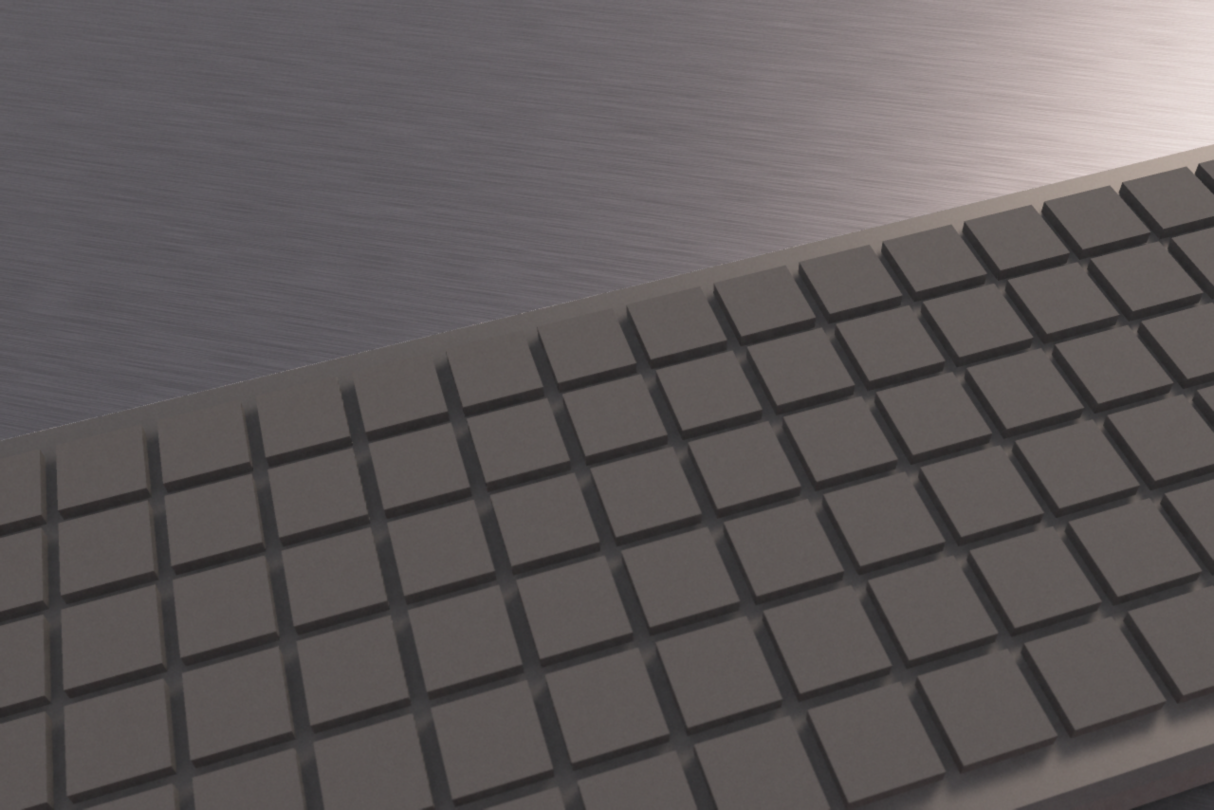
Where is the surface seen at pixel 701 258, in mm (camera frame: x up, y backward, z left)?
(34, -294, -22)

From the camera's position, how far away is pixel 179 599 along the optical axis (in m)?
0.220

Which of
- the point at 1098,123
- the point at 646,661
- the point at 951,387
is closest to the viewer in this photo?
the point at 646,661

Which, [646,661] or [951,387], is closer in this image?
[646,661]

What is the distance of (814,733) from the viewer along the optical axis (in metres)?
0.202

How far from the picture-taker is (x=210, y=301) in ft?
0.954

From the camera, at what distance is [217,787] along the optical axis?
0.197m

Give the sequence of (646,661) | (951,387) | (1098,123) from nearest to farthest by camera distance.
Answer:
1. (646,661)
2. (951,387)
3. (1098,123)

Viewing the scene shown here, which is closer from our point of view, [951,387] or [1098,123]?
[951,387]

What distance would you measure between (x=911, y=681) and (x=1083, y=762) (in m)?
0.028

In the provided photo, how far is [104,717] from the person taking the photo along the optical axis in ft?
0.675

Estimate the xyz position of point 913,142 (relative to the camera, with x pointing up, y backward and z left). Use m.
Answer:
(0.065, -0.317, -0.076)

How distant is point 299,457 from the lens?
242mm

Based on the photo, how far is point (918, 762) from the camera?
0.642ft

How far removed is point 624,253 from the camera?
0.970 feet

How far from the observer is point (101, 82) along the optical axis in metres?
0.347

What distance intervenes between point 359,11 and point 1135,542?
10.07 inches

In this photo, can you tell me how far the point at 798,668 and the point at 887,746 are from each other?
0.73 inches

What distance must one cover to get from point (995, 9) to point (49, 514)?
0.273m

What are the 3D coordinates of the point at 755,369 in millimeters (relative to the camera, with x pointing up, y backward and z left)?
(7, -251, -29)

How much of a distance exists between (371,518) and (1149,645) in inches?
5.31

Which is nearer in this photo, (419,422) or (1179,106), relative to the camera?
(419,422)

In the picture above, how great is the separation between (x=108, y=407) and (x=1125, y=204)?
0.222m
